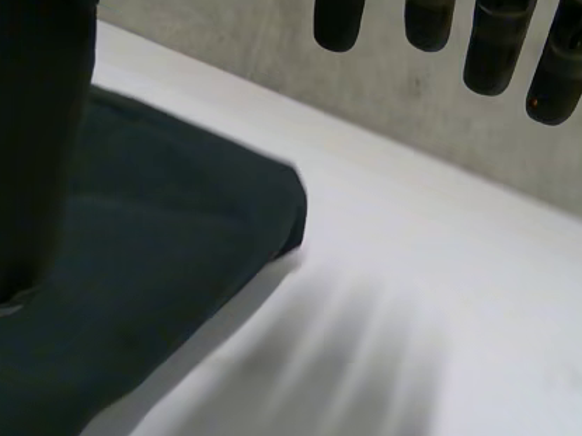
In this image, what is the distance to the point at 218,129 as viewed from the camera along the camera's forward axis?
511mm

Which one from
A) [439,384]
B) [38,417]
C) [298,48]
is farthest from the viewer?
[298,48]

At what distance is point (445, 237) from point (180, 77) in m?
0.359

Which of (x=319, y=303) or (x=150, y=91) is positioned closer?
(x=319, y=303)

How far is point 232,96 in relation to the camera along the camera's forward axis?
2.112ft

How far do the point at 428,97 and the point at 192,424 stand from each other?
0.554 metres

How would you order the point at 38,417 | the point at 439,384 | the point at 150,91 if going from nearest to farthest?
the point at 38,417, the point at 439,384, the point at 150,91

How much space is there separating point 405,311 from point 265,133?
0.276 metres

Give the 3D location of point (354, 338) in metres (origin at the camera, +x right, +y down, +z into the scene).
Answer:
(0.033, 0.064, 0.288)

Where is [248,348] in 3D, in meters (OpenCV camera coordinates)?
(-0.019, 0.061, 0.256)

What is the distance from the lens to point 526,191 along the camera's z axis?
665mm

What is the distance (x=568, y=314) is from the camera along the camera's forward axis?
0.395m

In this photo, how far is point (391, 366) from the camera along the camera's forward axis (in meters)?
0.276

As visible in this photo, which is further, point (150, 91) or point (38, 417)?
point (150, 91)

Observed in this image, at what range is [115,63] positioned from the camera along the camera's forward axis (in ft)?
1.989

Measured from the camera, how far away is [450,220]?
49.5cm

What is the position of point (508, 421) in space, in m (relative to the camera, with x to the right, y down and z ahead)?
(0.108, 0.101, 0.264)

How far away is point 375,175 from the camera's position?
21.47 inches

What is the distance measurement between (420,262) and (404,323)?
0.282 feet

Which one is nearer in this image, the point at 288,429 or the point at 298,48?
the point at 288,429

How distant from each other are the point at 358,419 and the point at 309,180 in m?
0.265

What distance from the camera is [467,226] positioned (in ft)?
1.630

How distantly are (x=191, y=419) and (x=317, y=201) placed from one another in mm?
251
